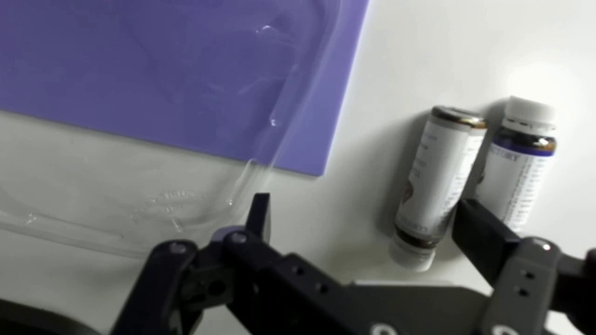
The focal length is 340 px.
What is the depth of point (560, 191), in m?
0.167
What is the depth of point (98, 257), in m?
0.203
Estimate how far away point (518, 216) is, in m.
0.143
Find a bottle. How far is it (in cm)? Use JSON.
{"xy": [435, 182], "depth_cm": 14.8}
